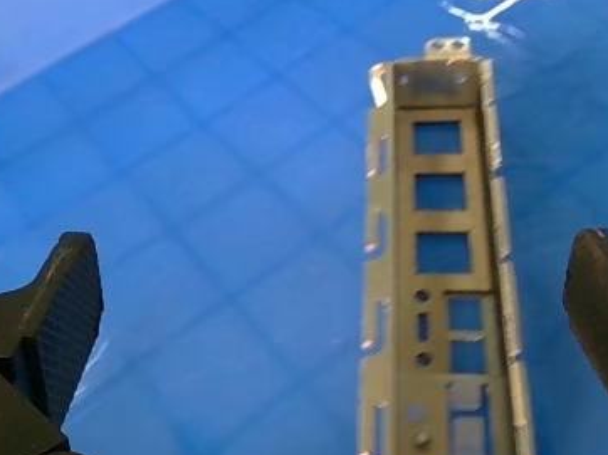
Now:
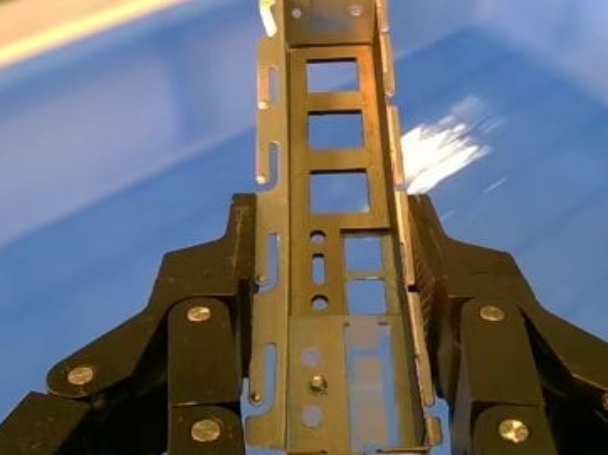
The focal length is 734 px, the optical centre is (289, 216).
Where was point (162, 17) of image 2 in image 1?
out of view
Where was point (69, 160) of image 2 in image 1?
out of view
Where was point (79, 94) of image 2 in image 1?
out of view
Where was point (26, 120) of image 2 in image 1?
out of view
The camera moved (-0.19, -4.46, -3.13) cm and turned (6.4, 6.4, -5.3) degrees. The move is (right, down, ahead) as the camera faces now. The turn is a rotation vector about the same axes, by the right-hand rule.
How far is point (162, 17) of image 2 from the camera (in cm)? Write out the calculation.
In image 1: out of view, so can't triangulate
Estimated depth ≈ 29.2 cm
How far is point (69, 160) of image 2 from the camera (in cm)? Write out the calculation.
In image 1: out of view, so can't triangulate
Estimated depth ≈ 29.9 cm
